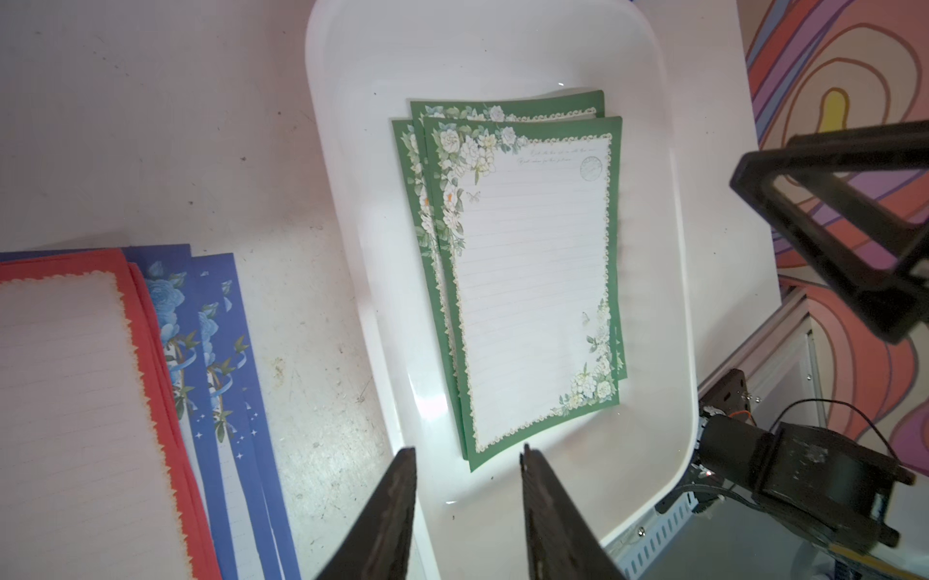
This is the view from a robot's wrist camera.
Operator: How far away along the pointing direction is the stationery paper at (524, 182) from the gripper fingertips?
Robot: approximately 21.6 centimeters
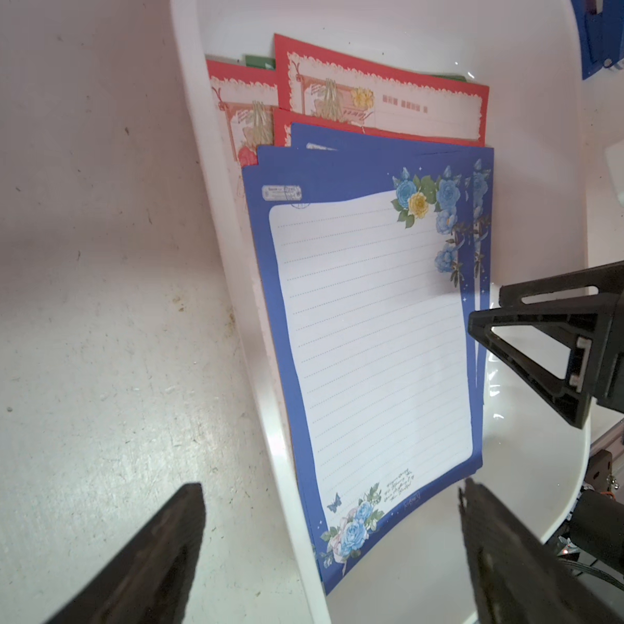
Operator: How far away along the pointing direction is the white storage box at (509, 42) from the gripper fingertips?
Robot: approximately 22.4 centimeters
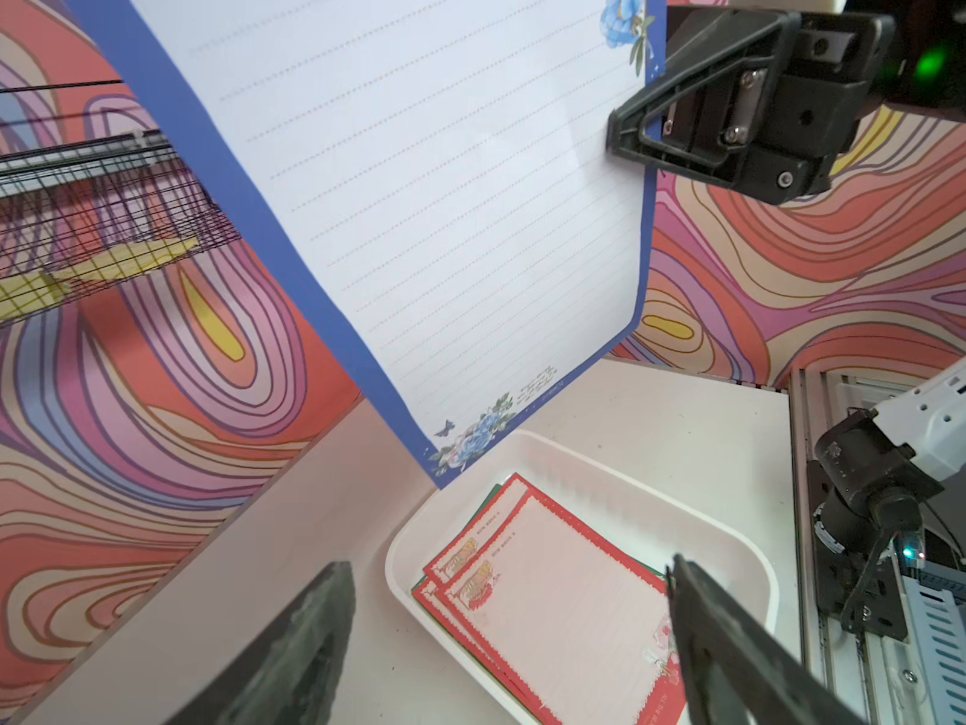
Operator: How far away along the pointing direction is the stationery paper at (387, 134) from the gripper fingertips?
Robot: approximately 8.4 centimeters
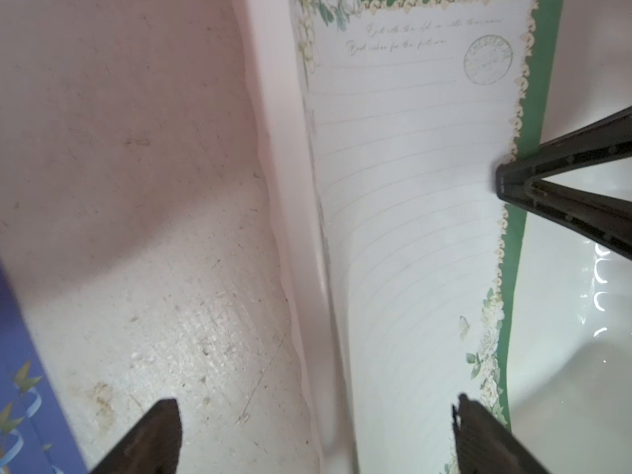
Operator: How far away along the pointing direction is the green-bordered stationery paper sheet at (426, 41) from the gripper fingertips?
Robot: approximately 10.5 centimeters
